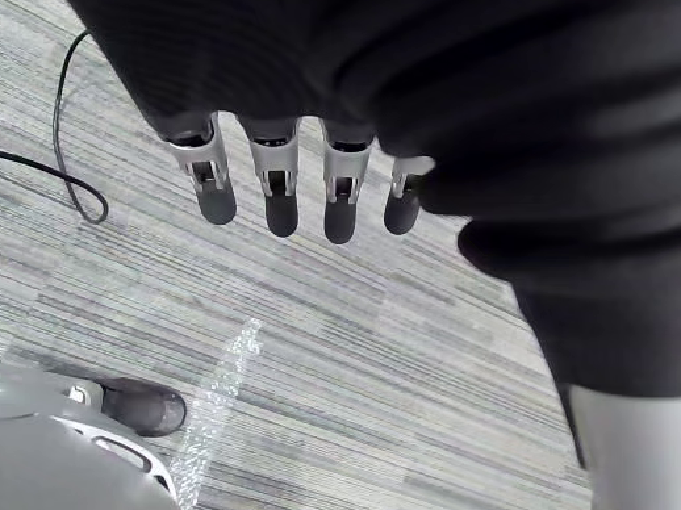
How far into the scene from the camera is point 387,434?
670 mm

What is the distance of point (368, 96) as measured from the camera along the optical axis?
0.225ft

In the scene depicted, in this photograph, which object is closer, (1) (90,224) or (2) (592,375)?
(2) (592,375)

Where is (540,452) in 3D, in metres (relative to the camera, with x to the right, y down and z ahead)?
(0.397, 0.394, 0.787)

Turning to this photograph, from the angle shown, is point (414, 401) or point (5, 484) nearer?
point (5, 484)

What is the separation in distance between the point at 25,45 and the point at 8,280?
327mm

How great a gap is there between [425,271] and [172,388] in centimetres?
47.0

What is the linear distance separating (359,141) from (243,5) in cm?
7.5

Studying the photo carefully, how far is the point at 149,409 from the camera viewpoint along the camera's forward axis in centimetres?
51.7

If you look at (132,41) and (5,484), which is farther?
(5,484)

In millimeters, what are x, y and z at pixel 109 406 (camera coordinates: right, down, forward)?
(-296, 195, 492)

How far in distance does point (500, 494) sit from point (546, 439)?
0.496ft

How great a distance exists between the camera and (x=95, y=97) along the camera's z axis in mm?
567

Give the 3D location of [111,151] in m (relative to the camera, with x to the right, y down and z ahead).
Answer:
(-0.329, -0.147, 0.564)

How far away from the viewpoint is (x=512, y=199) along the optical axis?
0.061 m

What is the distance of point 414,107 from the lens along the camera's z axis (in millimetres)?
62

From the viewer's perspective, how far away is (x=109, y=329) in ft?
1.742

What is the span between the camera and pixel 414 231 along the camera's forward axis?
748mm

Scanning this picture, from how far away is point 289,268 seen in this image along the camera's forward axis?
0.642 meters

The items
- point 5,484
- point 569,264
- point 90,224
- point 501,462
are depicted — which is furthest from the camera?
point 501,462

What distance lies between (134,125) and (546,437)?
3.061 ft

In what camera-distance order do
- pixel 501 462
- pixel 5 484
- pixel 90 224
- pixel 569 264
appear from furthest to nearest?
pixel 501 462
pixel 90 224
pixel 5 484
pixel 569 264

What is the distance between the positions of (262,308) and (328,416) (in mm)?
207
